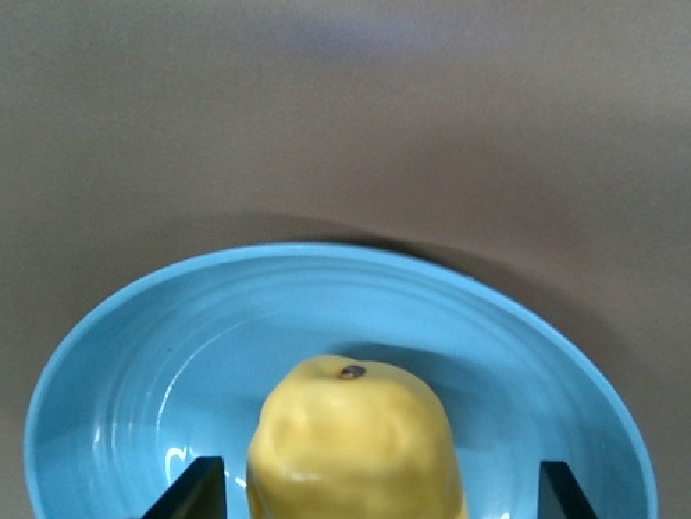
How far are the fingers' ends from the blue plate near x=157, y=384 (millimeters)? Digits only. 81
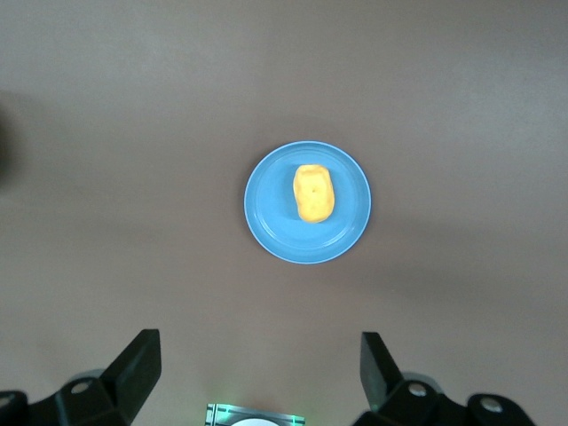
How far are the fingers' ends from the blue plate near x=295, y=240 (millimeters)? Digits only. 407
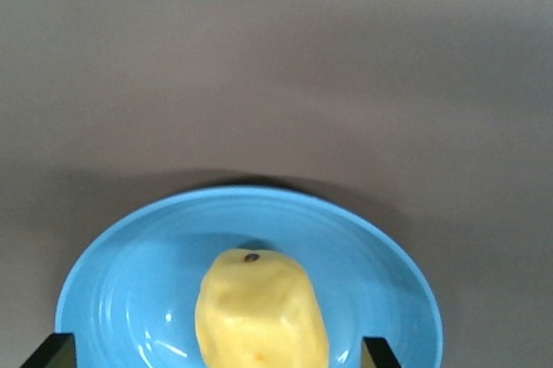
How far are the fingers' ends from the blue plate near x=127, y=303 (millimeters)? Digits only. 116
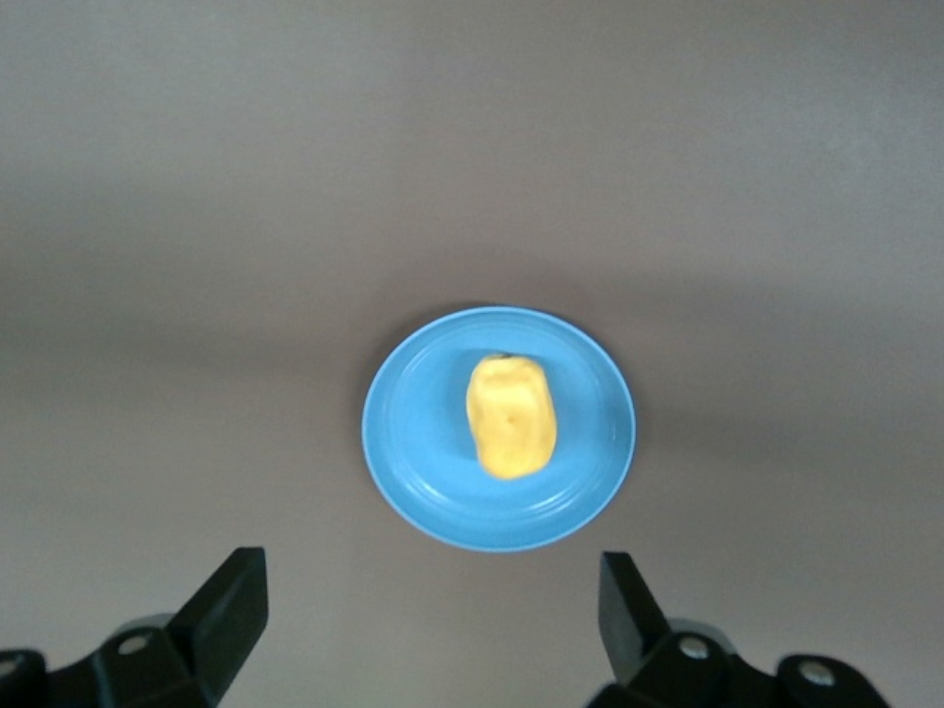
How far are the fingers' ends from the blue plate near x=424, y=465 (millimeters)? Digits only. 281
